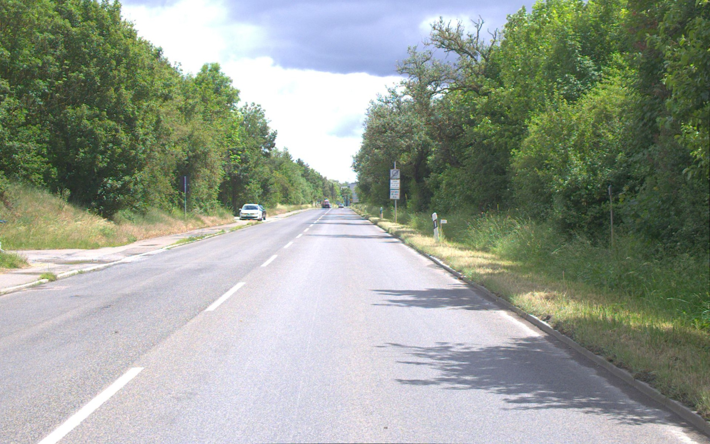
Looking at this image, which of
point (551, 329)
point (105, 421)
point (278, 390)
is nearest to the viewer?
point (105, 421)

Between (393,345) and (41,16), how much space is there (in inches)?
1564

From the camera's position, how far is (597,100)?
3322 cm

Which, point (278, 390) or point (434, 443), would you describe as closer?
point (434, 443)

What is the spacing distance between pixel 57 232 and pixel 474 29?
20.4 meters

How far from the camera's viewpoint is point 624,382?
11.0 m

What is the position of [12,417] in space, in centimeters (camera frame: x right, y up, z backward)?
(-243, -142, -907)

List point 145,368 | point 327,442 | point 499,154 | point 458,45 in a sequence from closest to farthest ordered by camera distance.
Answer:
point 327,442 < point 145,368 < point 499,154 < point 458,45

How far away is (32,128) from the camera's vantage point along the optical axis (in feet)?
166

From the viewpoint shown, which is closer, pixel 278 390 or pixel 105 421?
pixel 105 421

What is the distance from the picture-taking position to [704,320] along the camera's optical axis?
50.9 ft

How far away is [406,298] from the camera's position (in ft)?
65.9

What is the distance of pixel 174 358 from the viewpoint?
12.2 m

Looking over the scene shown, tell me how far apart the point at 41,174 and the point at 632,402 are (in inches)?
1692

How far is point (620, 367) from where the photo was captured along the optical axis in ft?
37.3

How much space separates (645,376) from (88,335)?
24.0 feet

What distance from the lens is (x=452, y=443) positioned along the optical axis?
321 inches

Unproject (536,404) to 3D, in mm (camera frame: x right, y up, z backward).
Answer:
(1409, -1422, -9687)

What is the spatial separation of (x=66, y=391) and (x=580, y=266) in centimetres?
1527

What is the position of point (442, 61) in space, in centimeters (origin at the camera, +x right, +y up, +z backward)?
(404, 699, -5735)

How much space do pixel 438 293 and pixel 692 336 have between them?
7523 millimetres

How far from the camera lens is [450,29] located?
56115 mm

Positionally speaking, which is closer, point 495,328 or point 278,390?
point 278,390
